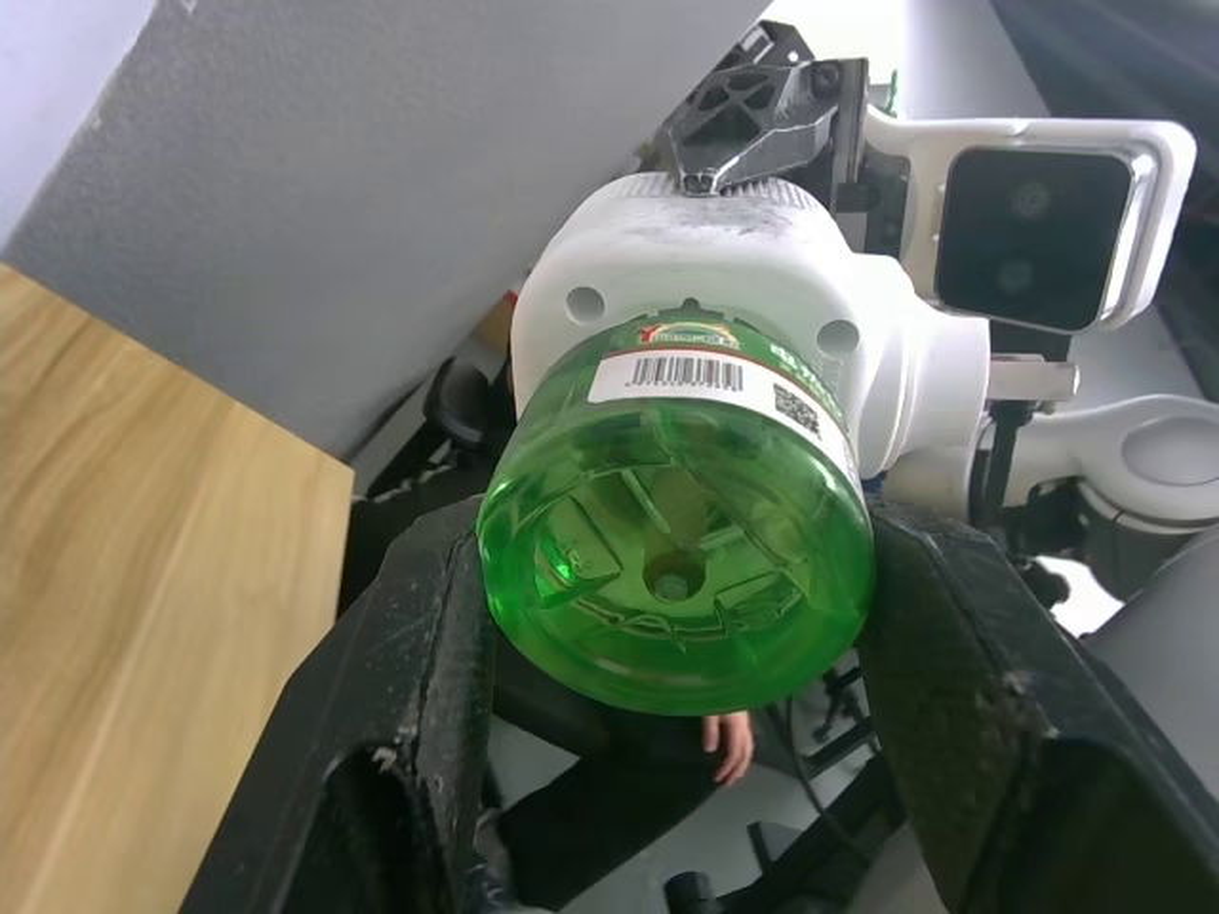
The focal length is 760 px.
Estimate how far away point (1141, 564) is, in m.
0.284
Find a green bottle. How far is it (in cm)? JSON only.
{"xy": [675, 532], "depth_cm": 8.2}
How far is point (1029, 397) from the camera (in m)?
0.197
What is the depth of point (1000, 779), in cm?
6.1
